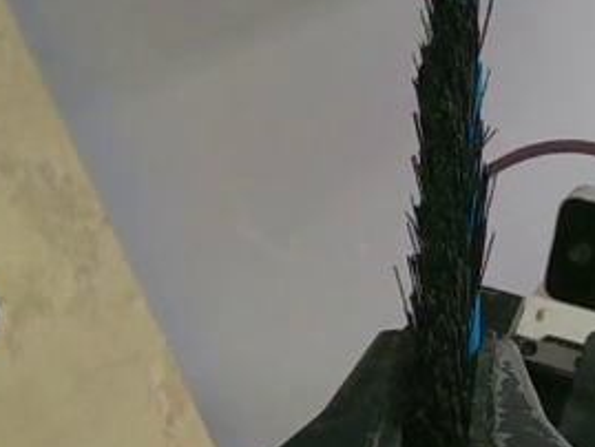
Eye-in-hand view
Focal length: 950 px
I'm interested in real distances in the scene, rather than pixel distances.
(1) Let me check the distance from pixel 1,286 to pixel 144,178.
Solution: 0.203m
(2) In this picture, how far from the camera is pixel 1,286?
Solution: 0.627m
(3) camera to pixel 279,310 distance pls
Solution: 0.816m
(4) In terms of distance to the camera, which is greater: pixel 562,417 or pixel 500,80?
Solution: Pixel 500,80
